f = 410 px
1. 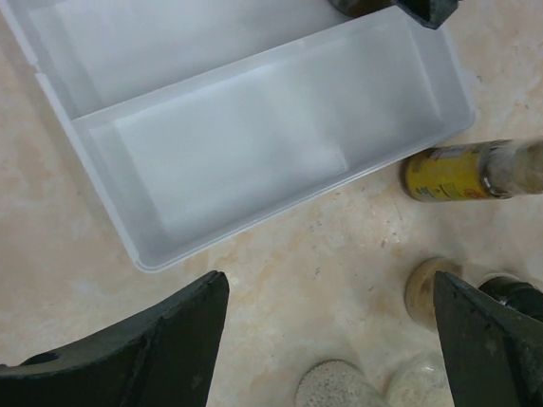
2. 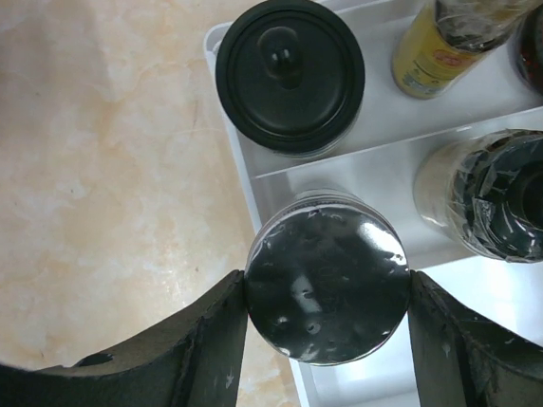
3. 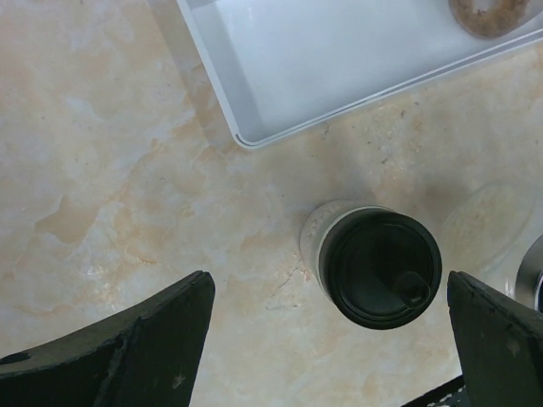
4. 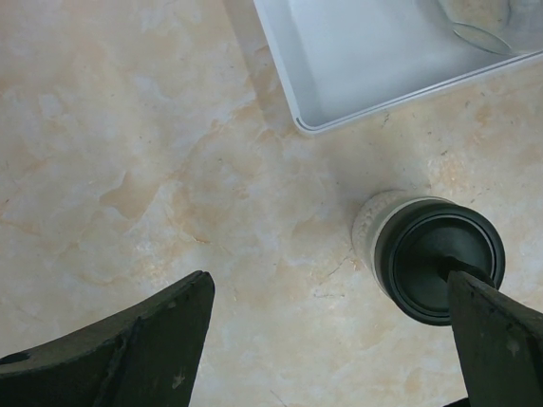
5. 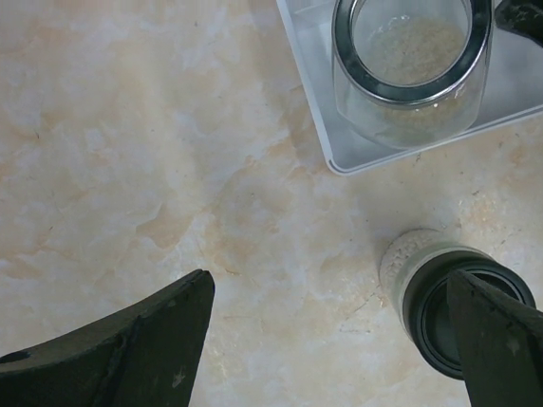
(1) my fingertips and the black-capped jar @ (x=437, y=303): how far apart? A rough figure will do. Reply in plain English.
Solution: roughly 7 cm
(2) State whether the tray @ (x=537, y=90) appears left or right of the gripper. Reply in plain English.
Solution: The tray @ (x=537, y=90)? right.
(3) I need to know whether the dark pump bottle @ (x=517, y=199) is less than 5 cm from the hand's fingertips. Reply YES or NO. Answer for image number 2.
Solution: NO
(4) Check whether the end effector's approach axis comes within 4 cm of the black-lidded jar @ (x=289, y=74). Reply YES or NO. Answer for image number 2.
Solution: NO
